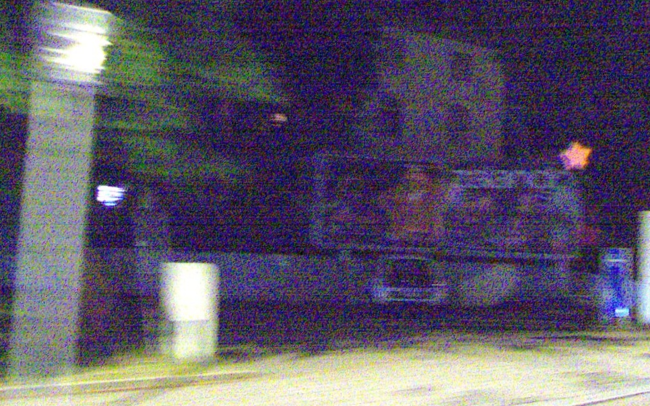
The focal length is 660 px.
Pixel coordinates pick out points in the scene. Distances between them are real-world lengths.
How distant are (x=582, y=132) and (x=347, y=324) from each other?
8180mm

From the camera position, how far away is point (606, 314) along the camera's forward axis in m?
14.2

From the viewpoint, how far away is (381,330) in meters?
11.8

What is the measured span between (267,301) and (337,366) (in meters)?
10.6

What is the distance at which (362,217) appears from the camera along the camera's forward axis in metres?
20.2

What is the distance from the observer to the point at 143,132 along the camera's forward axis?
6747 mm

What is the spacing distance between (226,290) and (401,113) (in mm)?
11533

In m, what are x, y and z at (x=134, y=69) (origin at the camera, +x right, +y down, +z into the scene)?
(-1.62, -1.09, 5.63)

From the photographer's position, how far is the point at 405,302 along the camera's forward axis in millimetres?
16284

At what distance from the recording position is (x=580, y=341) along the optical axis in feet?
34.2

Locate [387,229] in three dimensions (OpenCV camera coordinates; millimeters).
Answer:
(1876, 793, 20274)

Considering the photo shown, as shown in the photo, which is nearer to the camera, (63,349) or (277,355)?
(63,349)

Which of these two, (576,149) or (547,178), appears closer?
(576,149)

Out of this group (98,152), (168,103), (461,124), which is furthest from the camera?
(461,124)

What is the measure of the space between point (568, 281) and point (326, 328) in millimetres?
11271

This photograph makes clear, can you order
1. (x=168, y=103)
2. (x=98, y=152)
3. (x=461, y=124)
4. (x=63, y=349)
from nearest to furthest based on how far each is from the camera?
(x=168, y=103) → (x=63, y=349) → (x=98, y=152) → (x=461, y=124)

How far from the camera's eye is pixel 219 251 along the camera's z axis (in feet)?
66.7

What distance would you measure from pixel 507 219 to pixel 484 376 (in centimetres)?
1322

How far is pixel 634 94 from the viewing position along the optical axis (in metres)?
16.5

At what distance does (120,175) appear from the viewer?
23.8 meters

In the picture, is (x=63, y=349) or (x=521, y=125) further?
(x=521, y=125)

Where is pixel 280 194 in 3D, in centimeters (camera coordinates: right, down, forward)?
(-150, -26, 2197)

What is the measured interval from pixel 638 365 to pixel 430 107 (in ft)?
68.3
